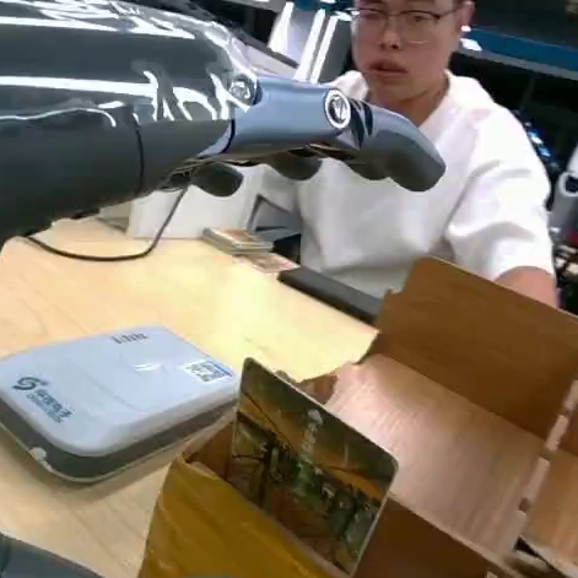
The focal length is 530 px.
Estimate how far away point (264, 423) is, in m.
0.162
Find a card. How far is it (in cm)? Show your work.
Pixel: (309, 469)
Opposite edges: (236, 419), (377, 520)
Apparent size = sqrt((377 - 236)**2 + (520 - 419)**2) = 173 px
Actual size ~ 5.3 cm
Depth = focal length * actual size / apparent size = 530 * 5.3 / 173 = 16.2 cm
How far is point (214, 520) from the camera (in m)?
0.166
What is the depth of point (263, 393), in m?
0.158
